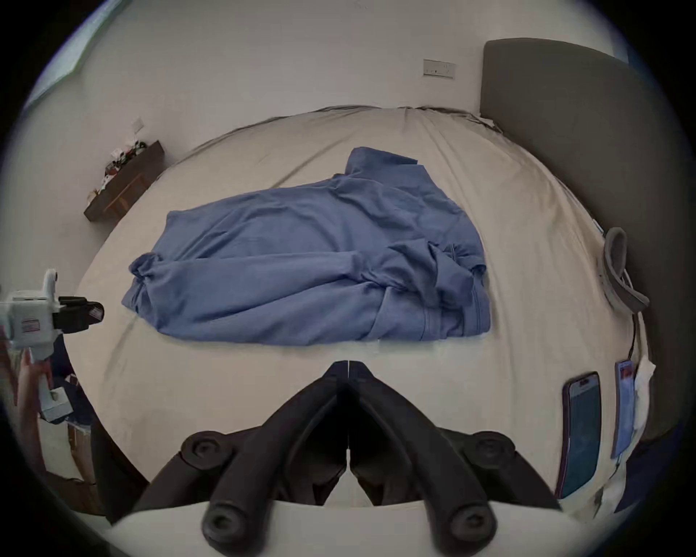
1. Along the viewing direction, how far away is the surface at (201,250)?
Approximately 30.4 centimetres.
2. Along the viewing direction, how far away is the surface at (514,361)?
Approximately 16.0 centimetres.
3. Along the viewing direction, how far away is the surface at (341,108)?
Approximately 89.5 centimetres.
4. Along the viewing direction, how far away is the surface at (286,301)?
Approximately 23.3 centimetres.
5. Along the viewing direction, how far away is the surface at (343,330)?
Approximately 20.4 centimetres.
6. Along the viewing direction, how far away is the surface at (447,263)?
Approximately 21.3 centimetres.
